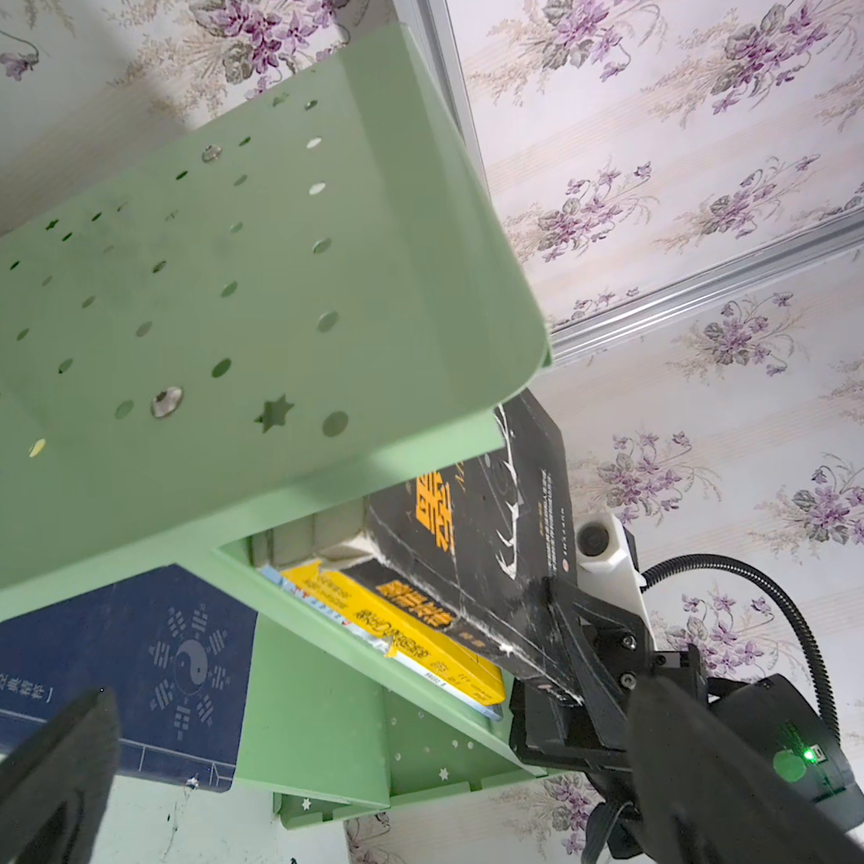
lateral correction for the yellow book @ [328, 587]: 0.012 metres to the left.
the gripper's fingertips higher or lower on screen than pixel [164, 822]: Higher.
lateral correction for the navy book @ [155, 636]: Left.
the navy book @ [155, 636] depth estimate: 0.258 metres.
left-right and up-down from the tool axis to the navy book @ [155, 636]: 0.106 metres to the left, 0.120 metres down.
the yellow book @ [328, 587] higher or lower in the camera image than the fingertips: Higher.
